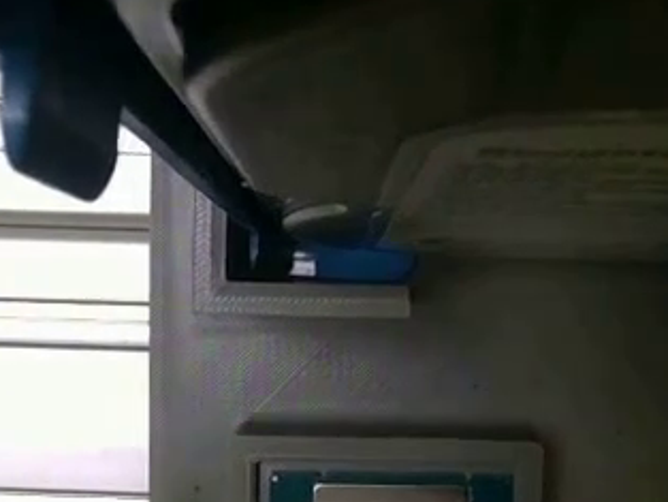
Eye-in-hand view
Say the depth of the spot at pixel (611, 344). Answer in centimetres.
16.2 centimeters
Say the depth of the spot at pixel (517, 434). Answer in centimetres.
16.2 centimeters
Say the depth of the spot at pixel (259, 251). Answer in centimetres.
13.9 centimeters
Say the depth of the spot at pixel (161, 355). Answer in centimetres.
16.3 centimeters
Say the depth of the spot at pixel (109, 428). Answer in centimetres.
17.0 centimeters
